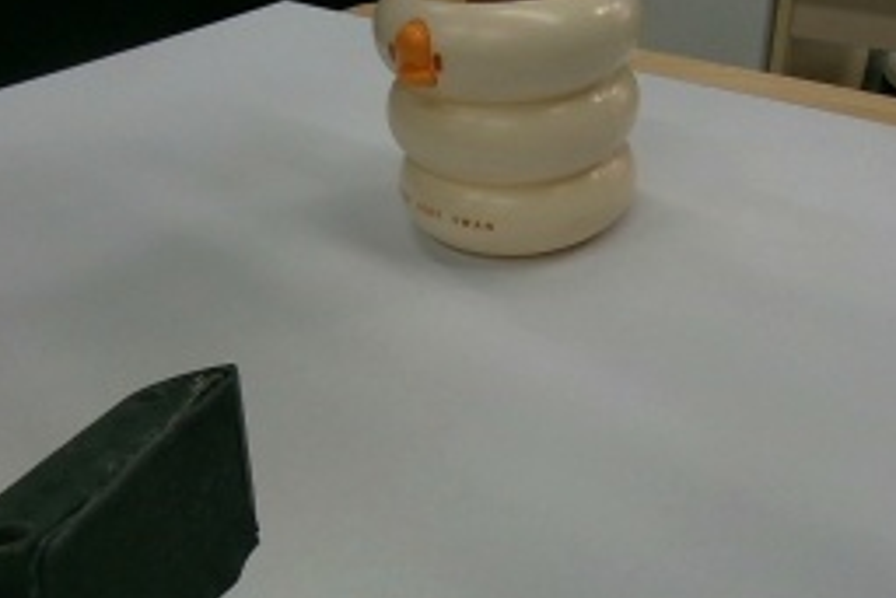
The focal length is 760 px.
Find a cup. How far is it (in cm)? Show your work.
Pixel: (512, 120)
Opposite edges: (390, 94), (638, 94)
Apparent size = 638 − 390 = 248 px
Real size ≈ 9.7 cm
Distance = focal length × real size / apparent size = 760 × 9.7 / 248 = 29.7 cm
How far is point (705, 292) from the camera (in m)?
0.292
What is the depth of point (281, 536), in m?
0.210
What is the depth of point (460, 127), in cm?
27.7
